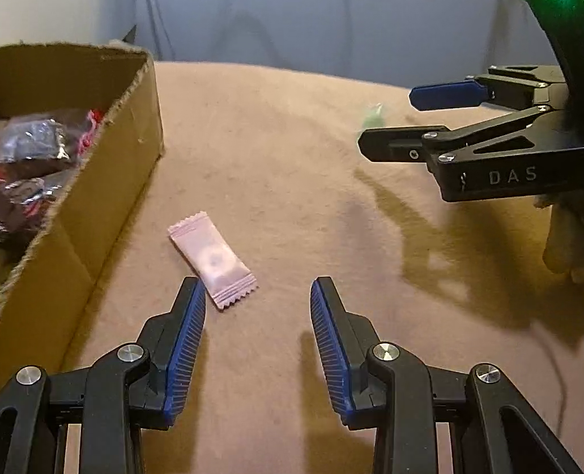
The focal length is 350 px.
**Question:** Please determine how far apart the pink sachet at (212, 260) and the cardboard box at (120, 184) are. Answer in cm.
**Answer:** 5.5 cm

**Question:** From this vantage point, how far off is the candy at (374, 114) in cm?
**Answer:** 22.4 cm

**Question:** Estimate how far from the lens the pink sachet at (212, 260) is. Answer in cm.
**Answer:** 15.7 cm

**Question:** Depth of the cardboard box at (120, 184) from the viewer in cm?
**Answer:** 14.3 cm

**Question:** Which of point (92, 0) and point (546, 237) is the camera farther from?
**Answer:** point (92, 0)

